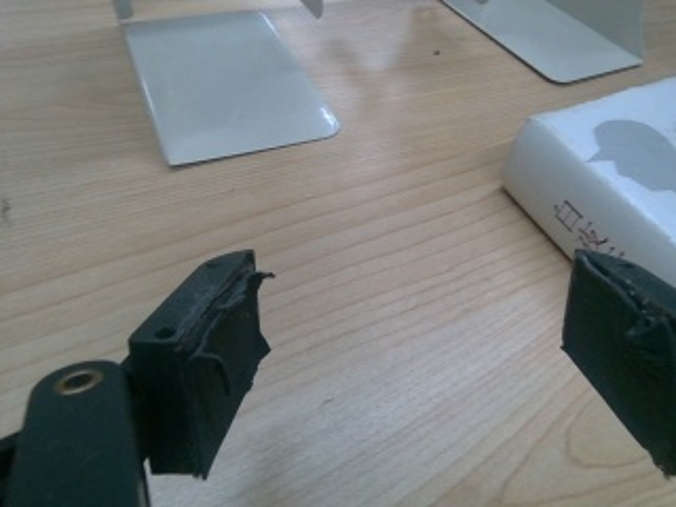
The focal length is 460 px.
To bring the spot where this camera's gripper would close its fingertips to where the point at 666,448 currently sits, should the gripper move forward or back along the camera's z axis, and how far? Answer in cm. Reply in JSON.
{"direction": "back", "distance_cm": 4.5}

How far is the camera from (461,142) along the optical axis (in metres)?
0.23

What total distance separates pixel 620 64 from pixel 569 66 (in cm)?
4.0

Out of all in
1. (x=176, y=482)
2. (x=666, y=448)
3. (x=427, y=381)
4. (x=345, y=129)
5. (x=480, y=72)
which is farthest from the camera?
(x=480, y=72)

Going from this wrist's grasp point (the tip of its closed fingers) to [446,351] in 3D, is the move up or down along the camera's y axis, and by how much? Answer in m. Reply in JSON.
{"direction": "down", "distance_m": 0.027}

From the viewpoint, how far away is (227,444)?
0.14 meters

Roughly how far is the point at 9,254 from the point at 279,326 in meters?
0.10

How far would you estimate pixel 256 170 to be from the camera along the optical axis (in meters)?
0.21

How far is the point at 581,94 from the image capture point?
273 mm

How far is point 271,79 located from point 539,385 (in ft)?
0.66

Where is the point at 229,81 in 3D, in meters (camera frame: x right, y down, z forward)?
(-0.057, -0.091, 0.246)

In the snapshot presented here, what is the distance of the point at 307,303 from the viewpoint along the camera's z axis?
0.17 meters

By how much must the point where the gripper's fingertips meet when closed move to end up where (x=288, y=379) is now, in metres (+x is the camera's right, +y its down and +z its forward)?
(-0.032, 0.033, 0.038)

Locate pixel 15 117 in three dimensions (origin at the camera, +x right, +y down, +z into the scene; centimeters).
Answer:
(-14.7, -6.2, 21.7)

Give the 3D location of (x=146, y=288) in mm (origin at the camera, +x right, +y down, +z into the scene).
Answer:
(-68, 12, 167)

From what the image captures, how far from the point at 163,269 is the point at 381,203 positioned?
9.3 centimetres

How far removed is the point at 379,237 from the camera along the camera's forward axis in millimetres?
190

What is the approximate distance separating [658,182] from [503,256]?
0.06 metres

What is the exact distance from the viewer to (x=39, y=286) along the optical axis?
6.47 inches

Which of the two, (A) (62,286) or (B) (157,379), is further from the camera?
(A) (62,286)

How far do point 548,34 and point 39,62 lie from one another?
1.032ft

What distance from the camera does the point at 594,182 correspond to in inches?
6.50

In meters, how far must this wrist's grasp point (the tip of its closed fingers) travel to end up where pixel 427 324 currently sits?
0.06

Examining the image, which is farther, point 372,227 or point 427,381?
point 372,227

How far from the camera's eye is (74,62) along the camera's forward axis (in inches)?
9.76

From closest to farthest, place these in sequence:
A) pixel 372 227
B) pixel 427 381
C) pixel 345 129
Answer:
pixel 427 381 < pixel 372 227 < pixel 345 129
